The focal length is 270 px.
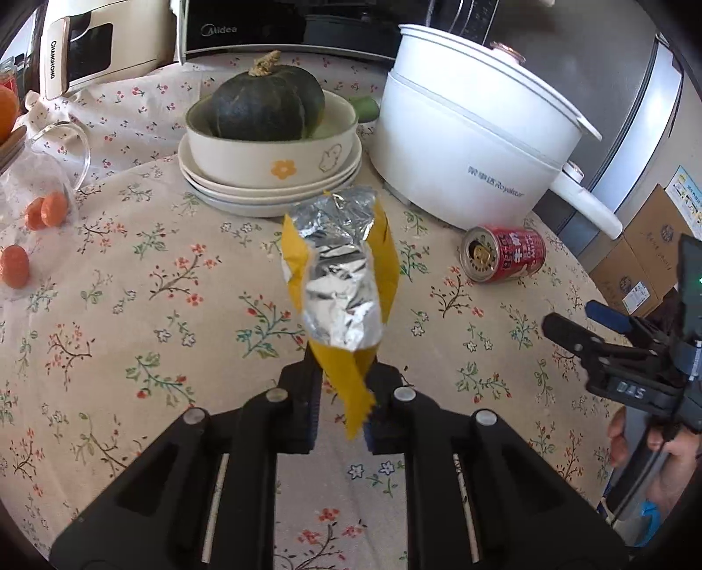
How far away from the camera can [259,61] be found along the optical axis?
15.4 cm

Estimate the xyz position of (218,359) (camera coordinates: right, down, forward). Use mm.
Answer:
(-72, 49, 143)

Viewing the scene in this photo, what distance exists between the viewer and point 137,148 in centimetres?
25.5

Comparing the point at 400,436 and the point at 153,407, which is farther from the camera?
the point at 153,407

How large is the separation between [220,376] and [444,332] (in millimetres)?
153

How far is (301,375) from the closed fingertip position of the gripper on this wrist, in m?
0.04

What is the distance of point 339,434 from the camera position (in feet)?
0.43

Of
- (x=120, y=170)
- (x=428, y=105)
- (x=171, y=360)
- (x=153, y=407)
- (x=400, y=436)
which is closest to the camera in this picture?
(x=400, y=436)

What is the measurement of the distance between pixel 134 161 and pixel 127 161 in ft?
0.04

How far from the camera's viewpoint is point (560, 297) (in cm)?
24.3

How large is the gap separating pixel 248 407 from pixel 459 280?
7.94 inches

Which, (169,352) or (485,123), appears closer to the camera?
(169,352)

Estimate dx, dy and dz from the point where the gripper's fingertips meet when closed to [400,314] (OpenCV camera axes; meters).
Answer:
(0.043, -0.008, 0.056)

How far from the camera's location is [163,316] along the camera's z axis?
0.15m

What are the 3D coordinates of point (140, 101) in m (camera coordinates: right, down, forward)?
(-0.248, -0.218, 0.213)

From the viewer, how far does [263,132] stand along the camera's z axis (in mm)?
167

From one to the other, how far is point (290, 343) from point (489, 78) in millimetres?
236

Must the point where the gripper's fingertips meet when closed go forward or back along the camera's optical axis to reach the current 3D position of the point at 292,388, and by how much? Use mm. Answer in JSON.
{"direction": "back", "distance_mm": 45}

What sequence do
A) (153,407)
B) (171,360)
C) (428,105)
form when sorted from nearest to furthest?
(153,407) < (171,360) < (428,105)

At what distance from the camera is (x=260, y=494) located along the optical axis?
0.140 feet

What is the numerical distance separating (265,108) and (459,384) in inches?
9.22

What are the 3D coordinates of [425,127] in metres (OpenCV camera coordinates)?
(0.073, -0.127, 0.197)

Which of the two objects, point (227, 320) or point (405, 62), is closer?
point (227, 320)

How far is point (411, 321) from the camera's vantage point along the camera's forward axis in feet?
0.60

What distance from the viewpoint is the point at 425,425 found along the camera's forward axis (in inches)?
2.56

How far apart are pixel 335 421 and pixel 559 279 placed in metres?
0.32

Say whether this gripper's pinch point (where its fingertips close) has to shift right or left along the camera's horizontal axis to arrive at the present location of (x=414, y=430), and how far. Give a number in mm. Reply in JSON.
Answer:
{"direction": "right", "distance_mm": 21}
